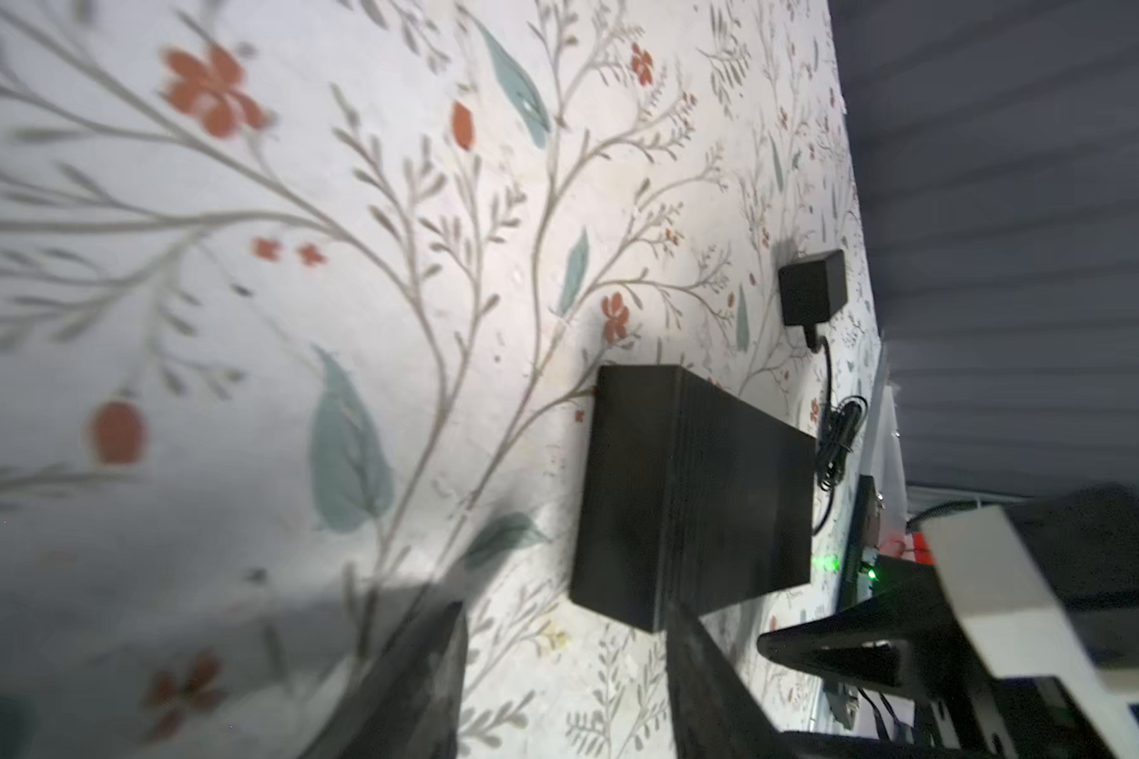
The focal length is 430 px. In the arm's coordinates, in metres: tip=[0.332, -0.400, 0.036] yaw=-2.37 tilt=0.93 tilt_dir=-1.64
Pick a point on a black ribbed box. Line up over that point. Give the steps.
Black ribbed box: at (688, 489)
Going straight down, the gripper lands at: (505, 604)
Offset right in the image: about 0.043 m
Offset up in the image: about 0.025 m
Image right, in the arm's axes = (cos(yaw), sin(yaw)) = (cos(-2.37), sin(-2.37)) = (-0.717, -0.697)
Image up, in the arm's axes = (-sin(yaw), cos(yaw)) = (0.697, -0.717)
Move = offset right * image right + offset up * image up = 0.043 * (-0.717, -0.697) + 0.025 * (0.697, -0.717) = (-0.013, -0.048) m
Target = tip + move = (0.332, -0.400) + (-0.013, -0.048) = (0.319, -0.448) m
Length of the move = sqrt((-0.013)^2 + (-0.048)^2) = 0.050 m
Lined up before the move (within 0.02 m)? 0.050 >= 0.02, so no
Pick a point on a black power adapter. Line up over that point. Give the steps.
Black power adapter: at (812, 287)
Going straight down, the gripper lands at: (505, 604)
Offset right in the image: about 0.203 m
Offset up in the image: about 0.116 m
Image right, in the arm's axes = (cos(yaw), sin(yaw)) = (cos(-2.37), sin(-2.37)) = (-0.717, -0.697)
Image up, in the arm's axes = (-sin(yaw), cos(yaw)) = (0.697, -0.717)
Move = offset right * image right + offset up * image up = 0.203 * (-0.717, -0.697) + 0.116 * (0.697, -0.717) = (-0.065, -0.225) m
Target = tip + move = (0.332, -0.400) + (-0.065, -0.225) = (0.267, -0.625) m
Length of the move = sqrt((-0.065)^2 + (-0.225)^2) = 0.234 m
Lined up before the move (within 0.02 m)? 0.234 >= 0.02, so no
